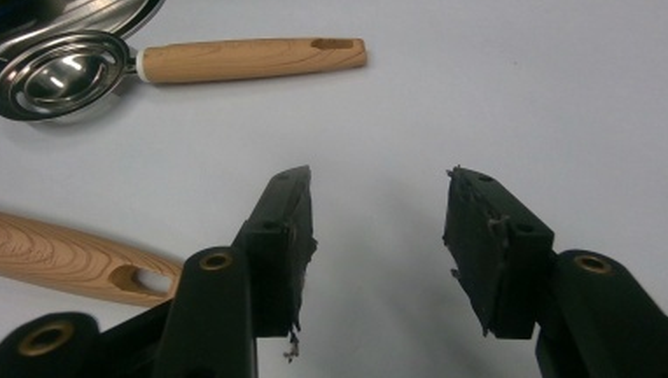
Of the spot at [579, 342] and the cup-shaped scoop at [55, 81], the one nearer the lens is the spot at [579, 342].
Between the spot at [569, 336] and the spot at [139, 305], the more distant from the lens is the spot at [139, 305].
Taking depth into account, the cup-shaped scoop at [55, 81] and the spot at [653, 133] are 31.0 cm apart.
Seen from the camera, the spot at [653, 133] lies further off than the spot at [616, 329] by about 12.2 cm.
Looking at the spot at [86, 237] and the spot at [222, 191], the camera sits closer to the spot at [86, 237].
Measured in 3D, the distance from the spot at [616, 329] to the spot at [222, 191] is 15.6 cm.
